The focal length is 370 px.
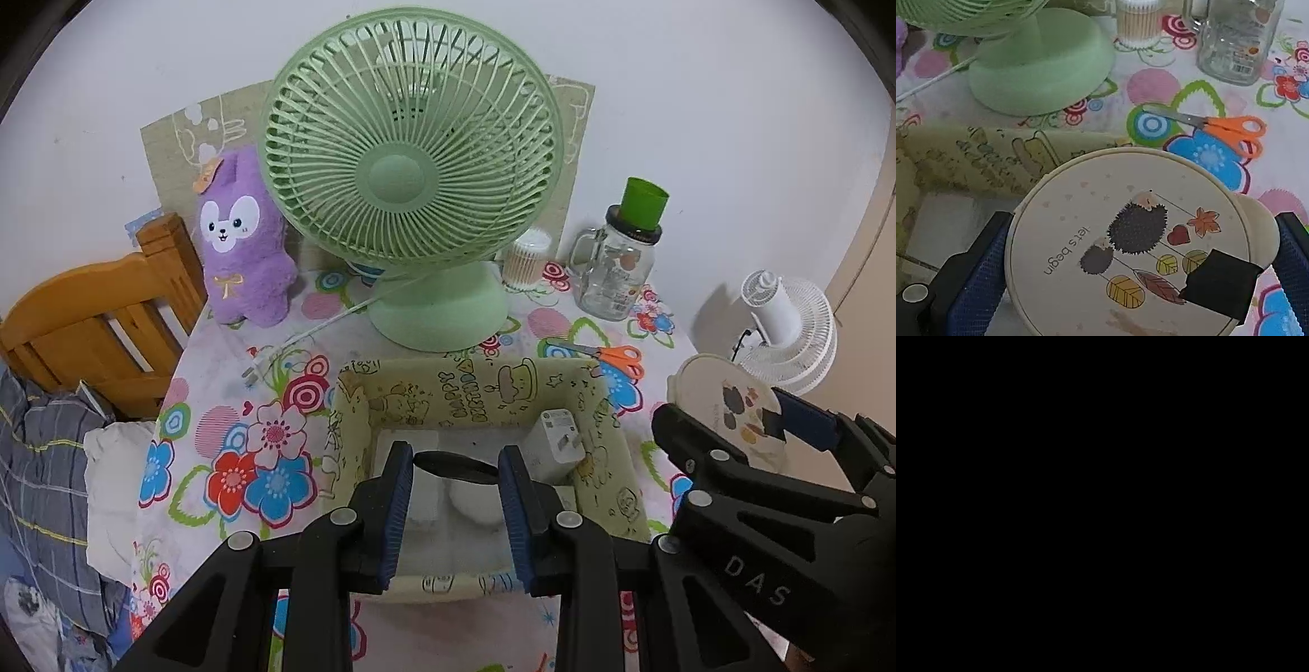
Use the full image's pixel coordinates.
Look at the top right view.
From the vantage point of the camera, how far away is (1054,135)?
0.801 ft

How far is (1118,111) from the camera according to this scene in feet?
1.237

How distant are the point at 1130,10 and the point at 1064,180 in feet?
1.043

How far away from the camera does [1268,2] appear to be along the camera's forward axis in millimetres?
287

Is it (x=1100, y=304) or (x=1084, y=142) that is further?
(x=1084, y=142)

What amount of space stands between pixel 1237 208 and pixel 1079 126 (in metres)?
0.274

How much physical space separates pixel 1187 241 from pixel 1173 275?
11mm

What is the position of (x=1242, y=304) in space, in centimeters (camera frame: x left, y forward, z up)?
(-3.7, 9.2, -3.8)

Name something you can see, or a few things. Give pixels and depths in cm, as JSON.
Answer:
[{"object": "round lid", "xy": [1124, 267], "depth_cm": 10.2}, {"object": "flowered tablecloth", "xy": [1304, 129], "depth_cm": 34.7}]

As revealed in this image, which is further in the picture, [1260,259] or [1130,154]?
[1130,154]

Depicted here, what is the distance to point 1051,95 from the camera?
381 mm

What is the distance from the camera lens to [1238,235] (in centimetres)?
10.3

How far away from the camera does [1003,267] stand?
107mm

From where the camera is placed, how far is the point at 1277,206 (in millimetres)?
305

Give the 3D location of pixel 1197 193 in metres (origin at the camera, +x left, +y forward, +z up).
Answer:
(-0.029, 0.112, -0.008)

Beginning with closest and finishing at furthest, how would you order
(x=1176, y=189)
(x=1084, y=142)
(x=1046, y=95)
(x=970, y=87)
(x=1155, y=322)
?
1. (x=1155, y=322)
2. (x=1176, y=189)
3. (x=1084, y=142)
4. (x=1046, y=95)
5. (x=970, y=87)

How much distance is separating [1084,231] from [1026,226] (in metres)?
0.018

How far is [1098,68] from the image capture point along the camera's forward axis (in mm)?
397
